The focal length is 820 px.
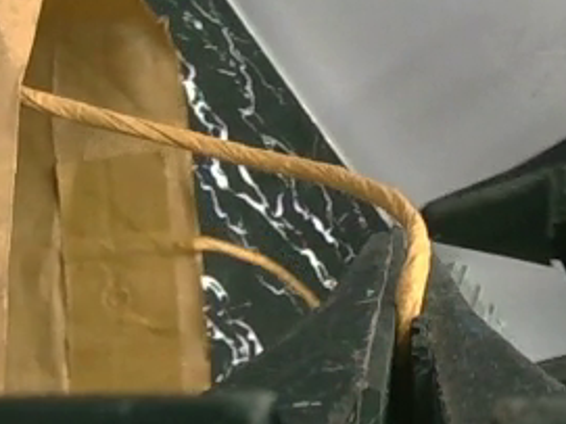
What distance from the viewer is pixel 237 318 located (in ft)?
2.01

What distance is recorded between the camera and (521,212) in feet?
1.04

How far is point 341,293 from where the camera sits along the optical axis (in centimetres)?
11.4

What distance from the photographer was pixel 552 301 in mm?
842

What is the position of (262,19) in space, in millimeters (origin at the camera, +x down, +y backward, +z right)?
(-175, -748, -18)

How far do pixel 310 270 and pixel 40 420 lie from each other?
654mm

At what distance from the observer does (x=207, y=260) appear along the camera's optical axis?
61.1 cm

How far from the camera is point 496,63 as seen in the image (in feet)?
2.28

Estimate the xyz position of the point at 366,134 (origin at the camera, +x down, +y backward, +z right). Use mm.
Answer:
(-75, -795, 82)

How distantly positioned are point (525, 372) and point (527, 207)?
0.793ft

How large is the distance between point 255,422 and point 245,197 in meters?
0.62

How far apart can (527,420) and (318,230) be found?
677 millimetres

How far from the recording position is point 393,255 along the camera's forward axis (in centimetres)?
13.4

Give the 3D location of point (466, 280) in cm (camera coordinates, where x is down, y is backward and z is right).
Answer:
(7.4, -86.6, 19.6)

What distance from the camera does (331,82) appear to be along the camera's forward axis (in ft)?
2.55

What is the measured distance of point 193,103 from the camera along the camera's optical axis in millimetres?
648
